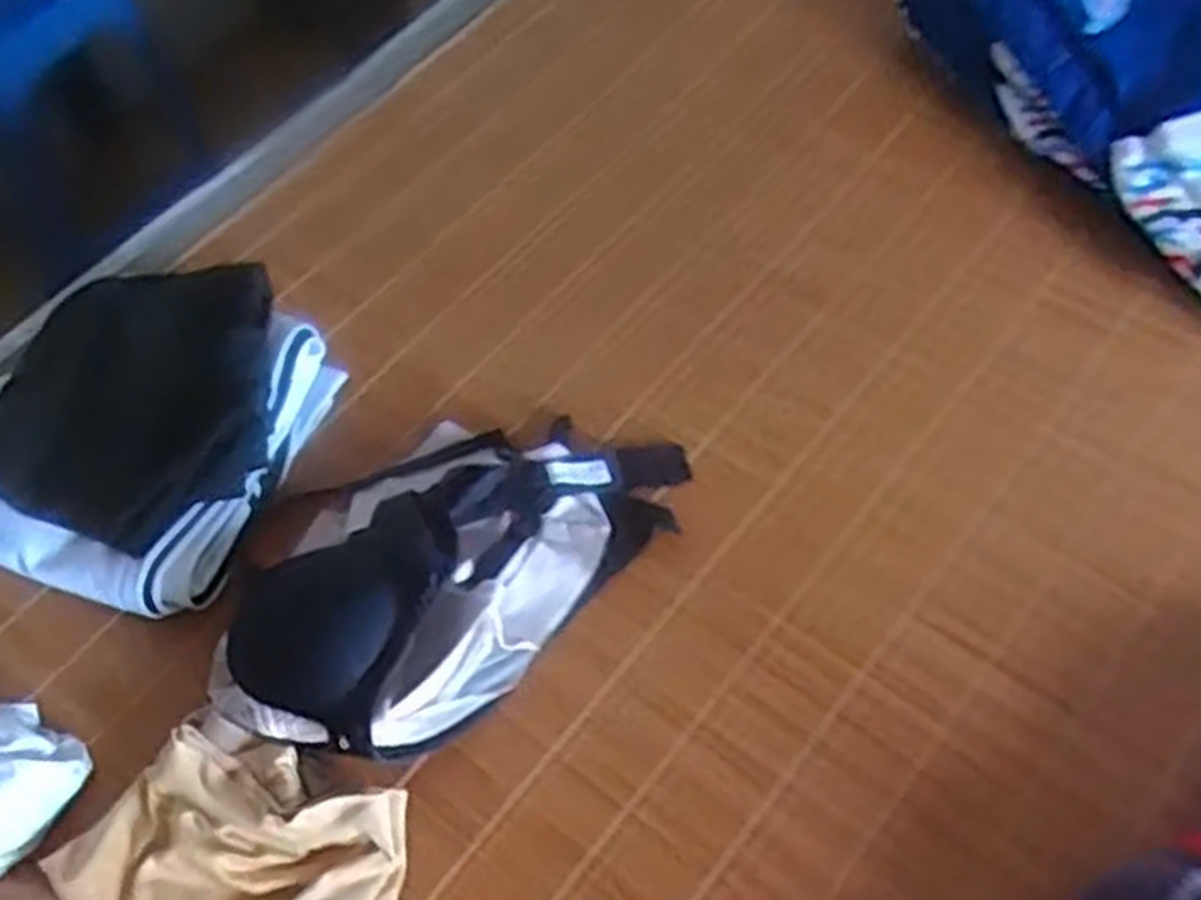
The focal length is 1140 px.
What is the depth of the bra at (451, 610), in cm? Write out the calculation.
Opposite edges: (251, 731), (569, 421)
Real size ~ 29.9 cm
Apparent size = sqrt((569 - 251)**2 + (731 - 421)**2) = 444 px
Distance from the camera = focal length * real size / apparent size = 1140 * 29.9 / 444 = 76.8 cm
